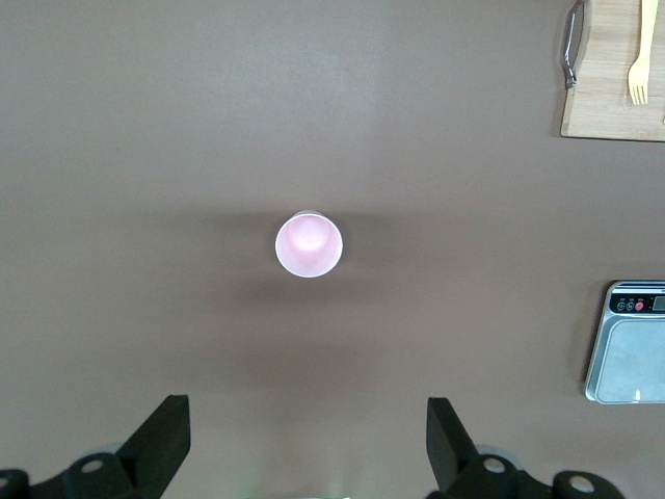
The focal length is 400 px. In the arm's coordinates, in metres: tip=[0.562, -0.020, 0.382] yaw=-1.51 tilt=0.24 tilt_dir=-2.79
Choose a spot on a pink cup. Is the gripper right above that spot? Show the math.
Pink cup: pixel (308, 244)
Going straight down, the gripper lands at: (306, 212)
Offset right in the picture: about -0.001 m
Offset up in the picture: about -0.044 m
Picture right, in the arm's axes = (cos(yaw), sin(yaw)) = (cos(-1.51), sin(-1.51)) = (0.061, -0.998)
Picture up, in the arm's axes = (-sin(yaw), cos(yaw)) = (0.998, 0.061)
Move = offset right * picture right + offset up * picture up = -0.001 * (0.061, -0.998) + (-0.044) * (0.998, 0.061) = (-0.044, -0.002) m
Target = tip + move = (0.562, -0.020) + (-0.044, -0.002) = (0.518, -0.022) m
Distance to move = sqrt((-0.044)^2 + (-0.002)^2) = 0.044 m
Lined up (within 0.02 m)? 0.044 >= 0.02, so no
